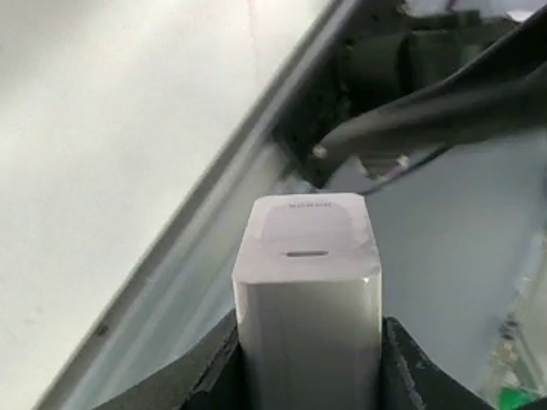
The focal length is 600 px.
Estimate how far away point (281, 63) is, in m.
0.448
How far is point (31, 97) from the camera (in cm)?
31.0
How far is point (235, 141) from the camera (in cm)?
42.3
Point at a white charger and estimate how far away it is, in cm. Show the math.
Position in the image: (307, 270)
Endpoints: (244, 351), (380, 351)
Size in the image = 380 - 244 = 136 px
Physical size ≈ 2.7 cm
Distance = focal length * physical size / size in the image = 600 * 2.7 / 136 = 11.9 cm
